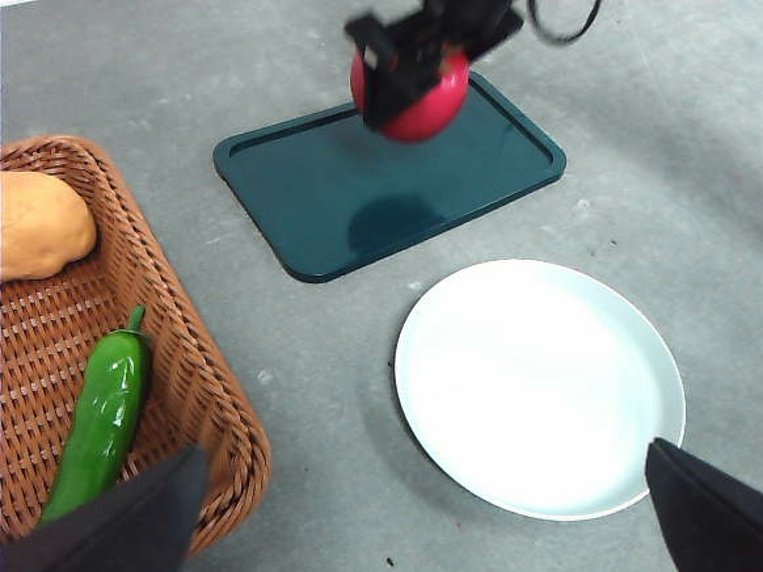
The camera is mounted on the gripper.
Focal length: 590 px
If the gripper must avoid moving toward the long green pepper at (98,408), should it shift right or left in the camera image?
right
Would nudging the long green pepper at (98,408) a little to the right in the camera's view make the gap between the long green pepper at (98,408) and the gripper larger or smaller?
smaller
